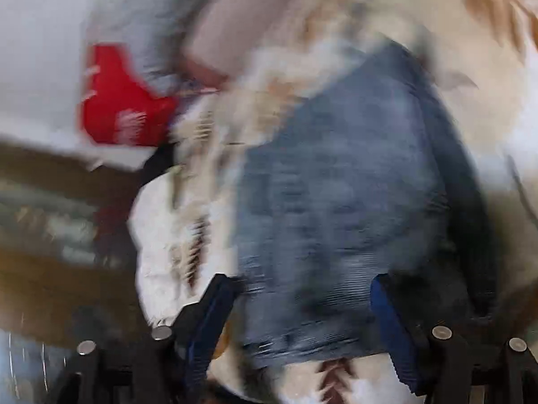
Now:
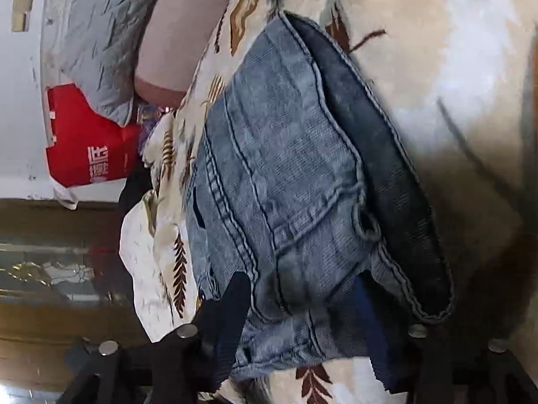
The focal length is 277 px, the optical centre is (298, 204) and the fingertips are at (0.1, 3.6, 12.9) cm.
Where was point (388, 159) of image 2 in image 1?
[464, 190]
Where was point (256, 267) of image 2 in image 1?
[319, 259]
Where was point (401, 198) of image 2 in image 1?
[470, 225]
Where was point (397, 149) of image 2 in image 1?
[472, 184]
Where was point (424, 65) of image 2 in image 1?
[500, 120]
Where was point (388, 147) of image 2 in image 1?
[464, 180]
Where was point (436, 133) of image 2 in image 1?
[502, 180]
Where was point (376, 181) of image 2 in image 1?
[453, 208]
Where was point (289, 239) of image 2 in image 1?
[366, 241]
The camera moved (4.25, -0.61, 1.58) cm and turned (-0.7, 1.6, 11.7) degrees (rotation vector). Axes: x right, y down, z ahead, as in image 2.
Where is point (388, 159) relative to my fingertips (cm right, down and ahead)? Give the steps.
Same point in image 1: (464, 190)
Lens distortion: too large to triangulate
Depth by eye ~ 11.6 cm
Right of the camera ~ 4.0 cm
Down from the camera ~ -2.0 cm
From the fingertips = (right, down, depth) - fingertips = (4.0, -2.0, 11.6) - (0.1, 3.6, 12.9) = (3.9, -5.6, -1.3) cm
Would closing now pinch that exact spot? no
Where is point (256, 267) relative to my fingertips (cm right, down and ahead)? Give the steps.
Same point in image 1: (319, 259)
Lens distortion: small
Corrected for the turn = (319, 259) rotated by (0.7, -1.6, -11.7) degrees = (322, 251)
Shift in x = 322 - 256 = 66 px
Pixels from centre = 322 - 298 = 24 px
Depth = (focal length * move right - pixels from centre * move ahead) / shift = (277 * 4.25 - 24 * 1.58) / 66 = (1177.25 - 37.92) / 66 = 1139.33 / 66 = 17.3 cm
Right of the camera = (x - centre x) * depth / focal length = (256 - 298) * 17.3 / 277 = -2.6 cm
Down from the camera = (y - centre y) * depth / focal length = (267 - 204) * 17.3 / 277 = 3.9 cm
From the fingertips = (right, down, depth) - fingertips = (-2.6, 3.9, 17.3) - (0.1, 3.6, 12.9) = (-2.7, 0.3, 4.4) cm
Would closing now pinch that exact spot? no
